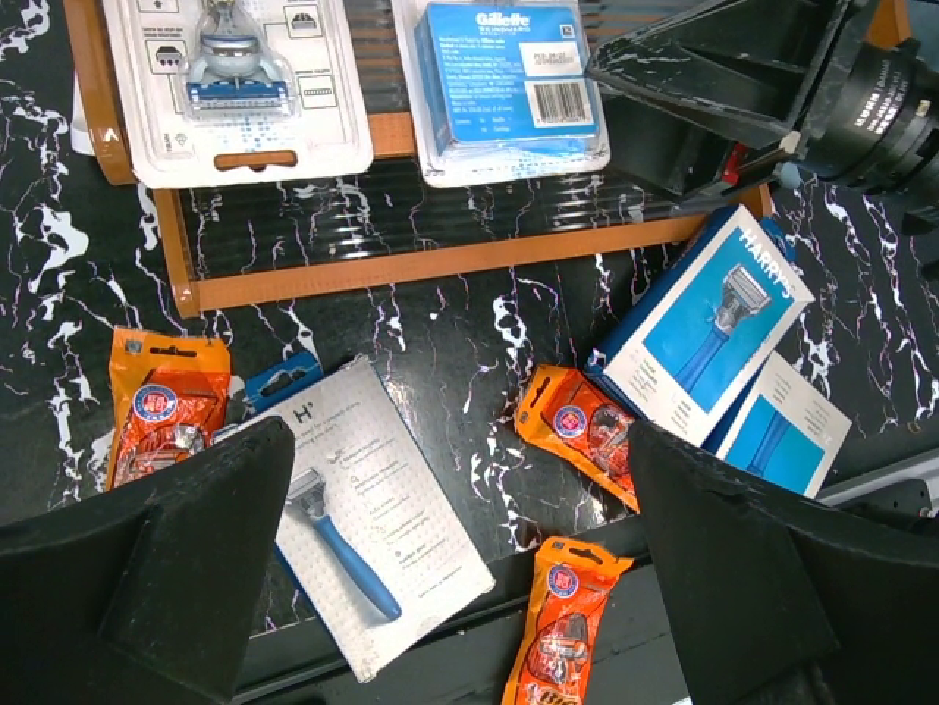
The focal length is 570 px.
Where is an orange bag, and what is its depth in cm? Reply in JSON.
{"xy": [167, 381], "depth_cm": 36.8}
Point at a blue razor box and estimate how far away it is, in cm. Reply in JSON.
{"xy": [501, 65], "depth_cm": 27.6}
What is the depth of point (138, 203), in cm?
38.8
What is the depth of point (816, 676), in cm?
7.3
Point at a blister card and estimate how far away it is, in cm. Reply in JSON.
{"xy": [232, 84], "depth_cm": 24.6}
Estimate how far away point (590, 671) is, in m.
0.46
